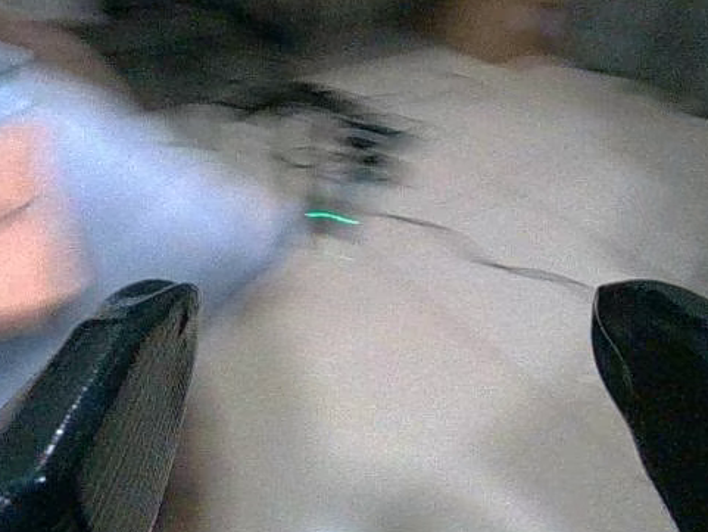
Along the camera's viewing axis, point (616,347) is 3.7 in out.
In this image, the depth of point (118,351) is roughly 2.9 in.
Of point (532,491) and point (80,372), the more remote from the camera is point (532,491).
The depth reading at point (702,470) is 3.0 in.
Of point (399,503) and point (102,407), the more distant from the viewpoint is point (399,503).
